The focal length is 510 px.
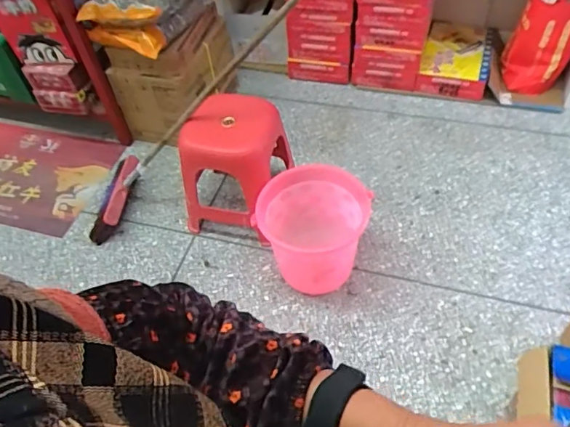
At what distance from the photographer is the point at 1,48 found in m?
1.83

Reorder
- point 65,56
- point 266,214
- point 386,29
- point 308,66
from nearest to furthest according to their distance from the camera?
1. point 266,214
2. point 65,56
3. point 386,29
4. point 308,66

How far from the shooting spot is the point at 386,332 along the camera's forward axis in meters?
1.53

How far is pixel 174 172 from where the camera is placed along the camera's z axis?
2.02m

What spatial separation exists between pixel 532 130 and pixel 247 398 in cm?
198.0

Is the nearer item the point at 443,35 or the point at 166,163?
the point at 166,163

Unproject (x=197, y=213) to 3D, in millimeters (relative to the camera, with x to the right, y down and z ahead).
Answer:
(-302, -1, 1749)

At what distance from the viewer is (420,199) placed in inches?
71.62

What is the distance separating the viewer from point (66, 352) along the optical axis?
0.25 metres

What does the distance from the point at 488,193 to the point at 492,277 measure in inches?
14.02

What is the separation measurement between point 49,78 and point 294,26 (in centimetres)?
97.1

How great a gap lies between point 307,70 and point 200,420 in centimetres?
208.5

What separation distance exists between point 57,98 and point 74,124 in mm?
213

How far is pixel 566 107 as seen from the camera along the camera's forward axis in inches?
81.51

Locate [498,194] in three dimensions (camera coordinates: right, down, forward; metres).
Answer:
(0.758, -0.068, 1.801)

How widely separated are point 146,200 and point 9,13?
0.76 m

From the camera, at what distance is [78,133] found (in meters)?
2.13

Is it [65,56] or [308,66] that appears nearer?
[65,56]

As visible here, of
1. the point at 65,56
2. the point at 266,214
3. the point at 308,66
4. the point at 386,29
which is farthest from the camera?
the point at 308,66

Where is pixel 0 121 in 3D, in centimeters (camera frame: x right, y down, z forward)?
(-121.0, -39.1, 215.6)

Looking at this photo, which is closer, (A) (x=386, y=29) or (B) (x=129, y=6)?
(B) (x=129, y=6)

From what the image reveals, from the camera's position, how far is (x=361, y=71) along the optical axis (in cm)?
213.6

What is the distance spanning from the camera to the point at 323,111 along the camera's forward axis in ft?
7.05
